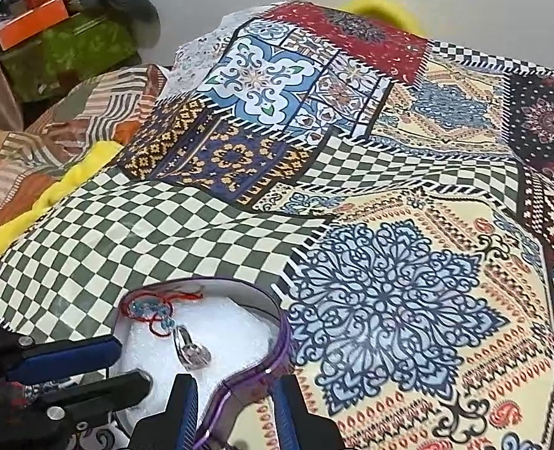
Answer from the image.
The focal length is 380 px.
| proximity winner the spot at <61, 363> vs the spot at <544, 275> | The spot at <61, 363>. |
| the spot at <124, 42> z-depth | 1.441 m. |
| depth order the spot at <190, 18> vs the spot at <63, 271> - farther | The spot at <190, 18>. |
